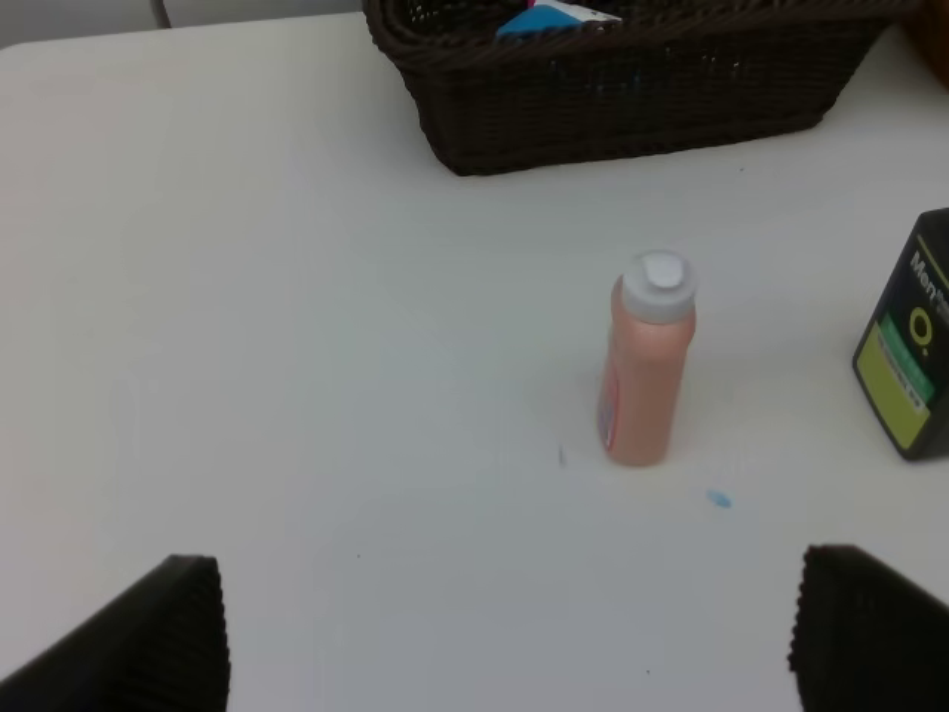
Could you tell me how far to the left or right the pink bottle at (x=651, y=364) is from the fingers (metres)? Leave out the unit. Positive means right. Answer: 0.065
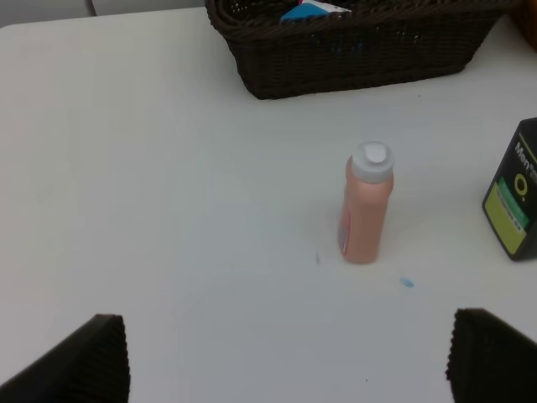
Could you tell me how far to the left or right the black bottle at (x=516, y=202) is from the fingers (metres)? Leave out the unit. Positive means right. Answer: 0.183
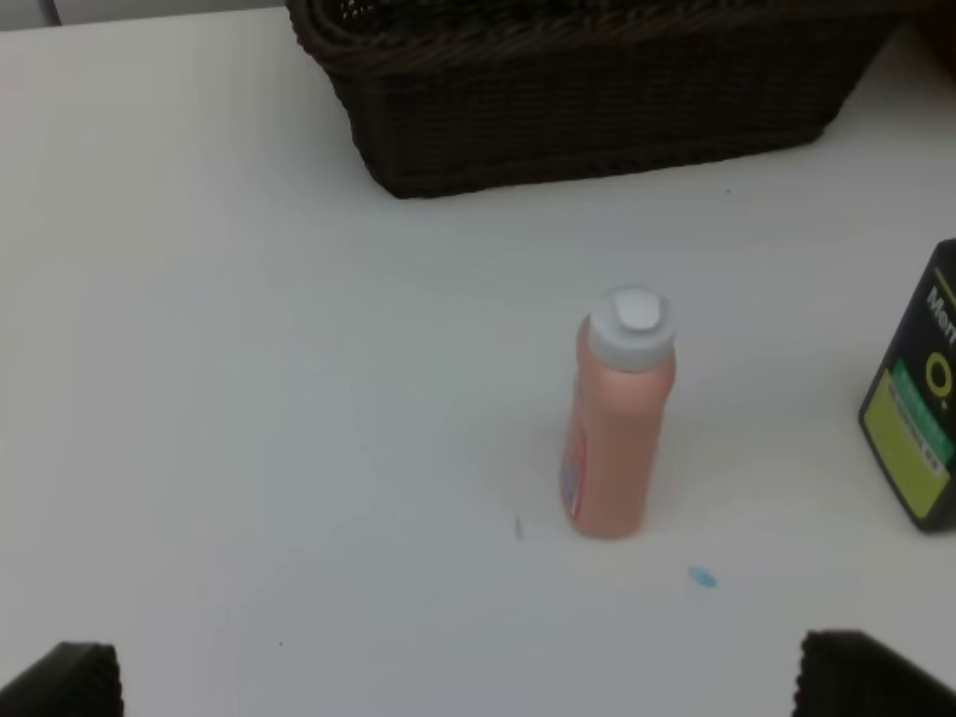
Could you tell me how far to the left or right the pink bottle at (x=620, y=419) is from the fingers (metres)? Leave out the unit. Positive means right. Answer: 0.064
